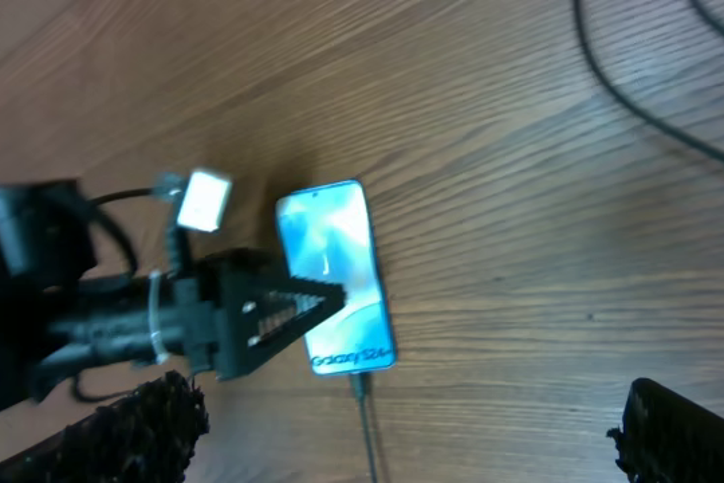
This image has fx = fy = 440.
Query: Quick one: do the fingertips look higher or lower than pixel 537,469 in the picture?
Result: Higher.
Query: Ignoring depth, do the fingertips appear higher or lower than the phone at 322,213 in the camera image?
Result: Lower.
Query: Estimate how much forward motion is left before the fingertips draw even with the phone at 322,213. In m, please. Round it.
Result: 0.27 m.
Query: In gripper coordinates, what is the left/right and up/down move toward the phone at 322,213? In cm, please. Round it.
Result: 8 cm left and 6 cm down.
